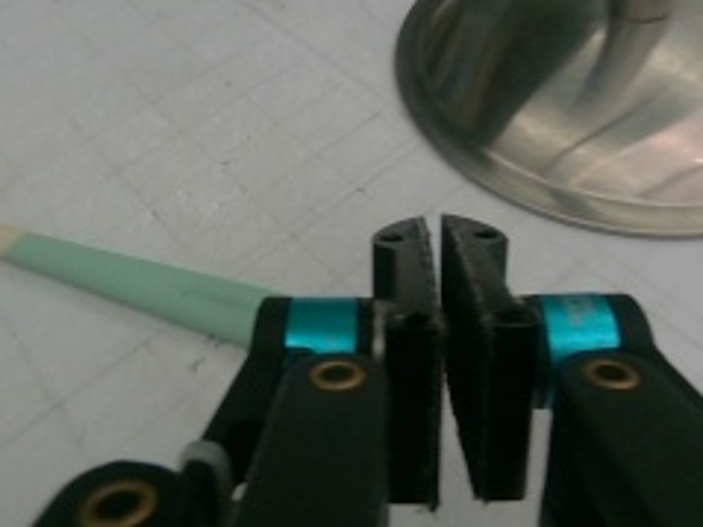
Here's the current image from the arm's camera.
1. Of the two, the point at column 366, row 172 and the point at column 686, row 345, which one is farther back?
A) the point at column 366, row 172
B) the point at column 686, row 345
A)
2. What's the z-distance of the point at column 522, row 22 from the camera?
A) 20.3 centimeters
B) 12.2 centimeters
A)
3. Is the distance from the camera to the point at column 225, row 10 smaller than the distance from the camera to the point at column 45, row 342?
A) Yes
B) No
B)
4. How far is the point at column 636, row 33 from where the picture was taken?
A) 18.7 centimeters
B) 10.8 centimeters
A)
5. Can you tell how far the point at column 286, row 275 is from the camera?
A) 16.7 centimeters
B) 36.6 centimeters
A)
